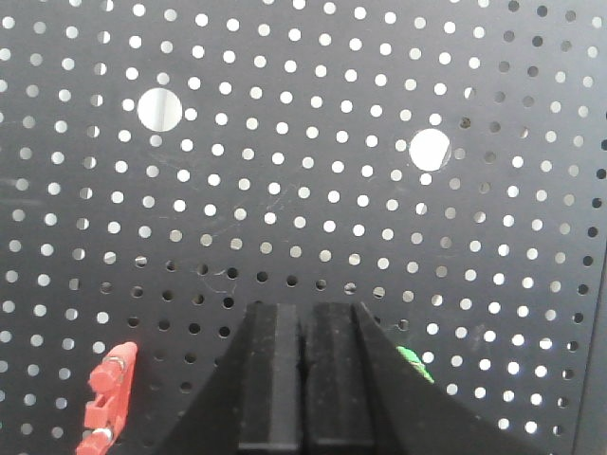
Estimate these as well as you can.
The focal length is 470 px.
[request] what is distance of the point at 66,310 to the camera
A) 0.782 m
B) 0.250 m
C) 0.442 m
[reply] B) 0.250 m
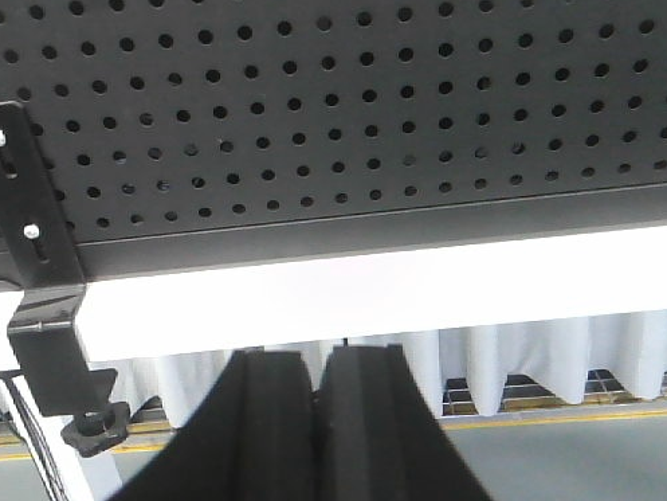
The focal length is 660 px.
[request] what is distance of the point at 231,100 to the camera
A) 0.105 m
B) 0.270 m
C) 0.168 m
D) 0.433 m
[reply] B) 0.270 m
